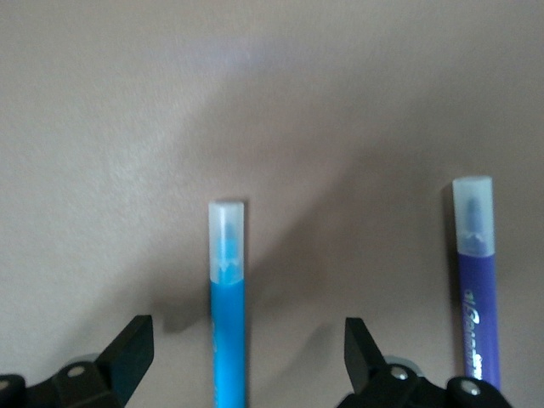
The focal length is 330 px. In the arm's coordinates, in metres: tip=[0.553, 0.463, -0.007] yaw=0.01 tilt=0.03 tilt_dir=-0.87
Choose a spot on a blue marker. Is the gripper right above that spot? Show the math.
Blue marker: pixel (473, 191)
Where the gripper would land: (252, 325)
Error right in the image ≈ 0.102 m
Error up in the image ≈ 0.066 m
Image right, in the arm's axes = (cos(yaw), sin(yaw)) = (cos(0.01), sin(0.01)) = (1.000, 0.010)
Image up, in the arm's axes = (-sin(yaw), cos(yaw)) = (-0.010, 1.000)
Move = error right × image right + error up × image up = 0.102 × (1.000, 0.010) + 0.066 × (-0.010, 1.000) = (0.101, 0.067) m
Target = tip + move = (0.553, 0.463) + (0.101, 0.067) = (0.654, 0.530) m
Distance to move = √(0.101² + 0.067²) = 0.121 m
Lined up (within 0.02 m)? 0.121 ≥ 0.02, so no
